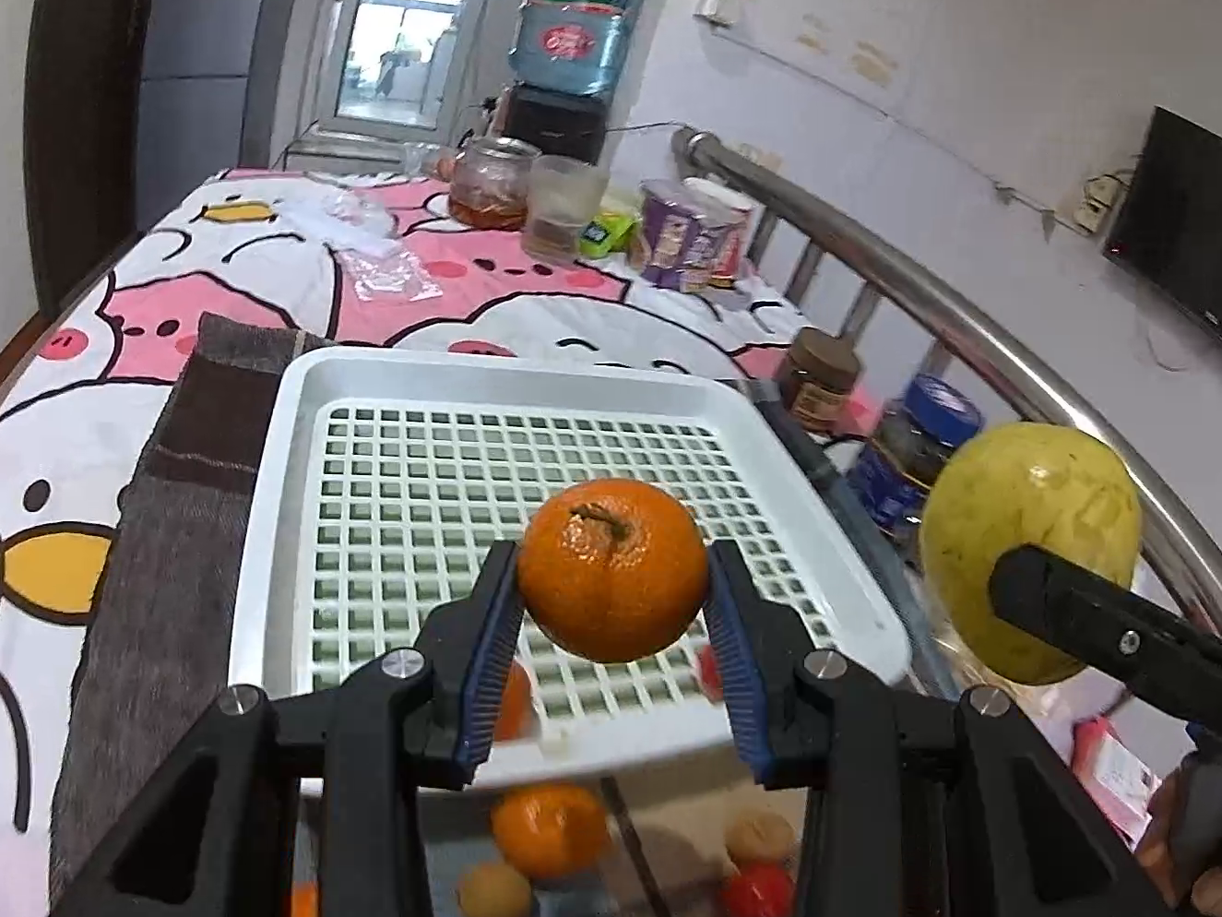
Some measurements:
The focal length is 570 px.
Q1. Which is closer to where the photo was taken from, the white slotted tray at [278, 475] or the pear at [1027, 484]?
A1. The pear

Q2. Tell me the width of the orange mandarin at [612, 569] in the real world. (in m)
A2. 0.037 m

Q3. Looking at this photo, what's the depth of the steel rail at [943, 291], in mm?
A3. 549 mm

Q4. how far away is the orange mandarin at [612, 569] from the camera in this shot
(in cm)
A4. 9.8 cm

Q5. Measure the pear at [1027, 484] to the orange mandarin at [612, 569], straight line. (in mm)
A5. 103 mm

